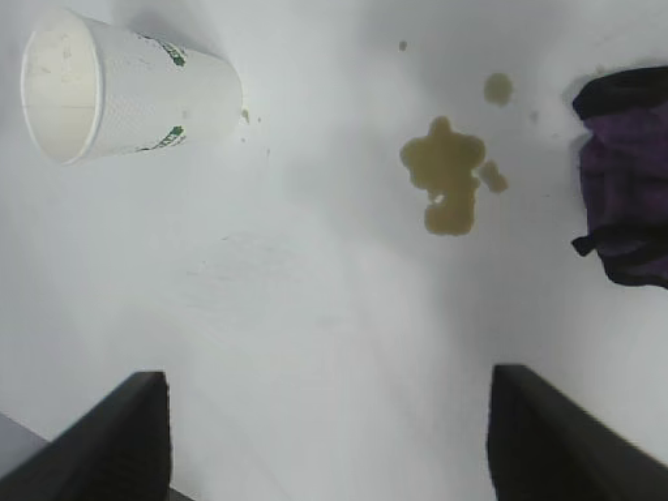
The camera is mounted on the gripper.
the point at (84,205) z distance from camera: 23.2in.
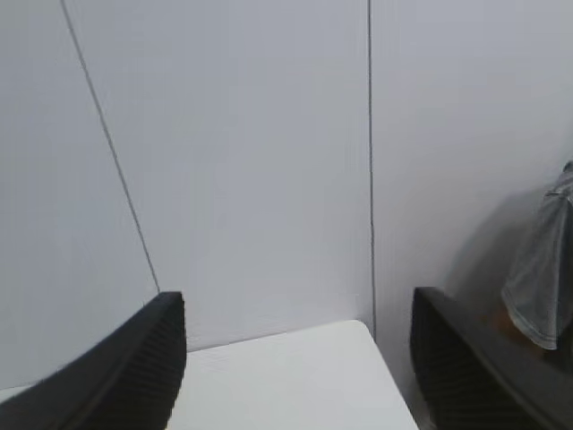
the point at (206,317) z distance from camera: 27.3in.
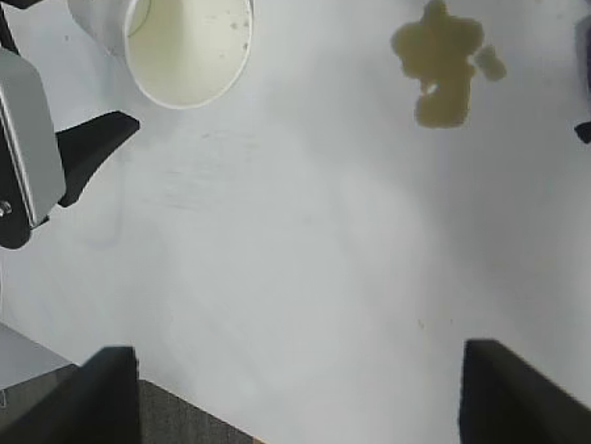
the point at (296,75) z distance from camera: 15.7in.
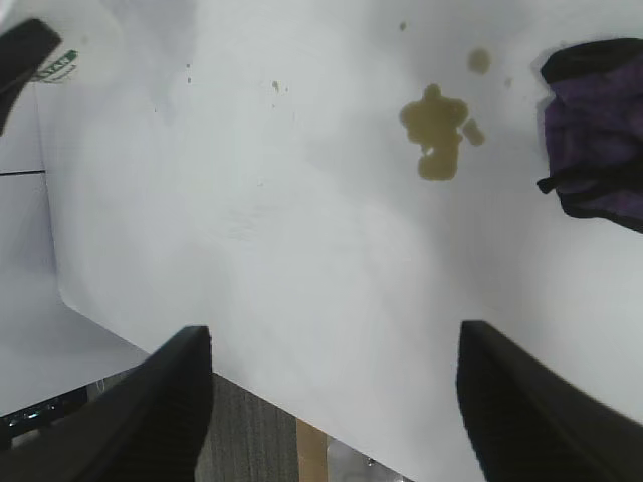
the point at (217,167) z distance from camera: 19.8in.
